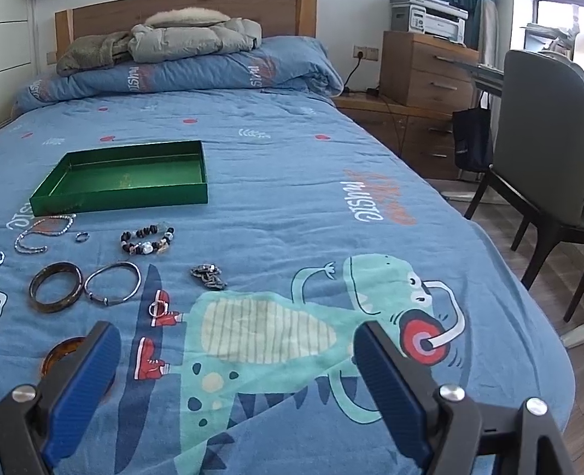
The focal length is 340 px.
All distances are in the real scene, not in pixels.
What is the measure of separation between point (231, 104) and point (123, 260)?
91.0cm

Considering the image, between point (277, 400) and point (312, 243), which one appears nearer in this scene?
point (277, 400)

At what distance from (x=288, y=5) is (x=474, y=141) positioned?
4.167 feet

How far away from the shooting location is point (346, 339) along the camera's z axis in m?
0.328

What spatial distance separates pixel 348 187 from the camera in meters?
0.608

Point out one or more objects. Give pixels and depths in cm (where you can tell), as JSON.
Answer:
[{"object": "brown bangle", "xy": [57, 288]}, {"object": "green tray", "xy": [120, 193], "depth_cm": 46.0}, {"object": "dark charm", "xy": [208, 276], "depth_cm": 37.0}, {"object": "bead bracelet", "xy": [147, 245]}, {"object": "grey chair", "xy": [554, 169]}, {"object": "silver bangle", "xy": [112, 282]}]

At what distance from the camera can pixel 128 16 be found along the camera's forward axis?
4.760 ft

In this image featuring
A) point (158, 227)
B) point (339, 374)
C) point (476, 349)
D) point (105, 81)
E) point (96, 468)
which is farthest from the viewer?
point (105, 81)

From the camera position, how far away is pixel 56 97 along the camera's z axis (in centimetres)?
117.6

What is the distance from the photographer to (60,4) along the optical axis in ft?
4.310

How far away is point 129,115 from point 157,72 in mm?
445

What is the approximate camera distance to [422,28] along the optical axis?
1545 millimetres

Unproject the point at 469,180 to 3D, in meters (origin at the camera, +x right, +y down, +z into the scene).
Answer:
(1.225, -0.368, 2.034)

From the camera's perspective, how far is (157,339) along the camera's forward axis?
297 mm

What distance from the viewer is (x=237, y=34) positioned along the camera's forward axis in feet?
4.371

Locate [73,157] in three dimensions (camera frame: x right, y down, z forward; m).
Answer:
(-0.460, -0.172, 0.591)

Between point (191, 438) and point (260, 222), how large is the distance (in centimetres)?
31.3

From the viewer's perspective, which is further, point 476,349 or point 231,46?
point 231,46
